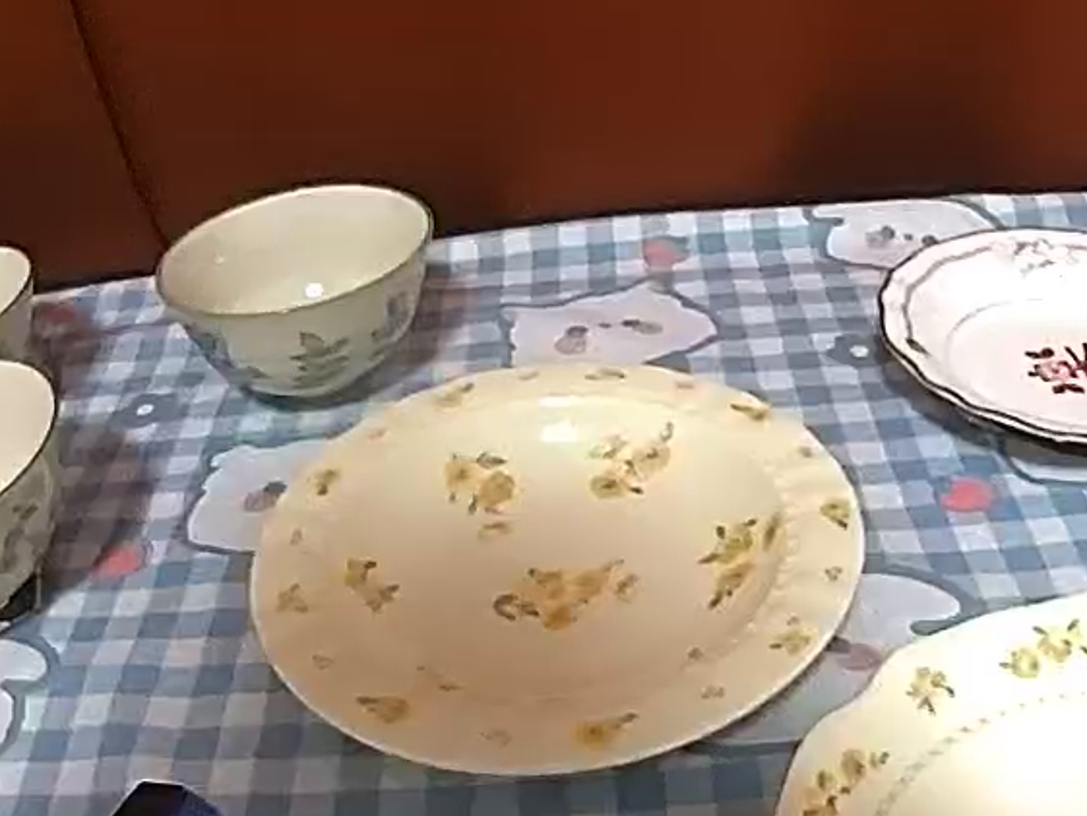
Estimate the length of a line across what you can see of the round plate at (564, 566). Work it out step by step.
Actual size ≈ 20.2 cm
Edge pixels: (256, 568), (859, 568)
Size in the image = 859 - 256 = 603 px
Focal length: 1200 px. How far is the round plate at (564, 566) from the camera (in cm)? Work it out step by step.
Distance = focal length * actual size / size in the image = 1200 * 20.2 / 603 = 40.2 cm
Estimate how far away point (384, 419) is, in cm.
44.9
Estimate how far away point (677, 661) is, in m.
0.374
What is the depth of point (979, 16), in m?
0.597
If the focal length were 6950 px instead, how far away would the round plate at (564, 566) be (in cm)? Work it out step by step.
Distance = focal length * actual size / size in the image = 6950 * 20.2 / 603 = 232.8 cm
